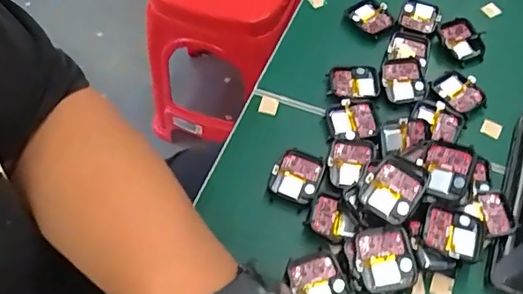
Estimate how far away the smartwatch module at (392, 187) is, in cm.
35.0
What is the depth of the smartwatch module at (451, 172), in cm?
36.3
